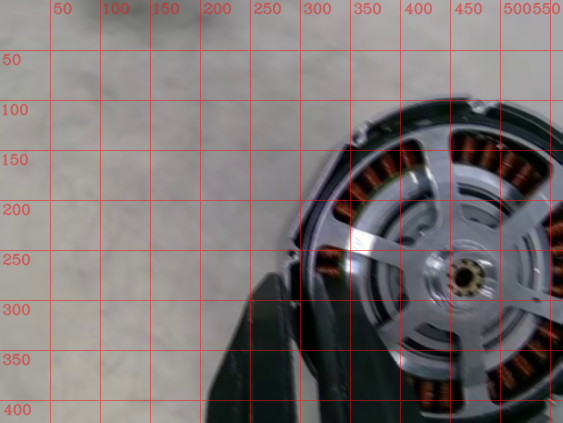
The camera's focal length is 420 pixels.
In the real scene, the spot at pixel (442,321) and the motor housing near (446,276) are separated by 1.0 centimeters, point to point.
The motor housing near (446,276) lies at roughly 9.7 centimeters from the camera.
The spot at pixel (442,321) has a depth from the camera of 9.7 centimeters.
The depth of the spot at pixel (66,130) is 16.5 centimeters.
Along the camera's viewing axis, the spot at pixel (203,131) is 17.3 centimeters out.
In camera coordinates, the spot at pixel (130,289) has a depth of 14.7 centimeters.
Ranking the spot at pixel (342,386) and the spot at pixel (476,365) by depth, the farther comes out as the spot at pixel (476,365).
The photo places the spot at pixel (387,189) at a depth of 10.0 centimeters.
